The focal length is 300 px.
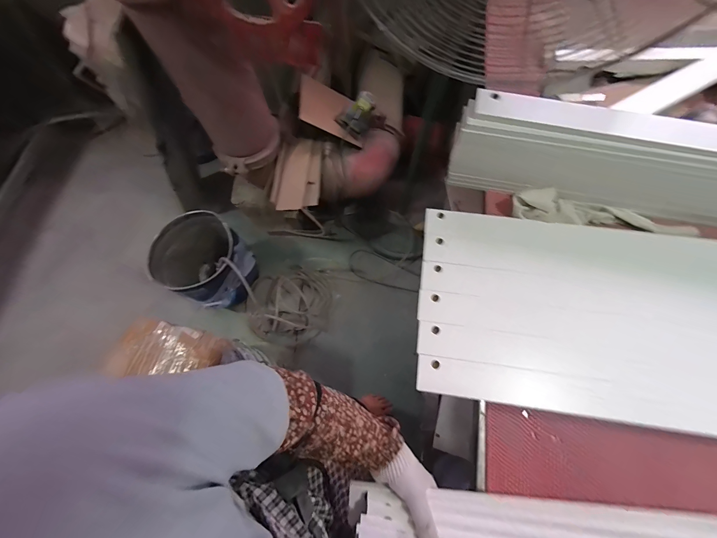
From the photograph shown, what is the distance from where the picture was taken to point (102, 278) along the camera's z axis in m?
1.455

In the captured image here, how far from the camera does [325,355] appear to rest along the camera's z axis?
1247 millimetres

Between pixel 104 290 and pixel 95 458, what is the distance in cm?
171.7

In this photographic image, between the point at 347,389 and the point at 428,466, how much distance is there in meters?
0.418

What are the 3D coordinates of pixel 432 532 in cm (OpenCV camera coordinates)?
(9.7, 34.4, 39.6)

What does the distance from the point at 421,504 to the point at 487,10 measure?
0.850 metres

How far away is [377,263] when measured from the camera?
1.364 metres

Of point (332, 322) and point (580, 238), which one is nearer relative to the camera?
point (580, 238)

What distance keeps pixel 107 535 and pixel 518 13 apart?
83.2 centimetres

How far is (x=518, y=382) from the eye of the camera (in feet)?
1.699

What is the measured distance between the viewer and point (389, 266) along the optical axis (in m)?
1.356

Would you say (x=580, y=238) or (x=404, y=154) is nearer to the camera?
(x=580, y=238)

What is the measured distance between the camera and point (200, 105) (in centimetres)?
92.2

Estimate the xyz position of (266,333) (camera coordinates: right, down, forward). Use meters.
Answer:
(-0.378, 0.265, 1.250)

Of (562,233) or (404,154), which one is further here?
(404,154)

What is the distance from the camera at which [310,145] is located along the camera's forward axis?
107.0cm

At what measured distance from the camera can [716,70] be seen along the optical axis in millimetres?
655

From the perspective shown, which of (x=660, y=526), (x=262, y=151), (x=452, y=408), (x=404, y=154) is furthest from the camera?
(x=404, y=154)

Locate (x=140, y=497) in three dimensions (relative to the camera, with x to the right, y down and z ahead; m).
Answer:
(-0.104, 0.109, 0.144)

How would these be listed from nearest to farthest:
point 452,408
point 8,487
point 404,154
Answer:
point 8,487 → point 452,408 → point 404,154

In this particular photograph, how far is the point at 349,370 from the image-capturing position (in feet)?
4.057

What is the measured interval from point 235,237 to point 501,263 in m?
0.923

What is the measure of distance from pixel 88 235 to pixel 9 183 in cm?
33.6
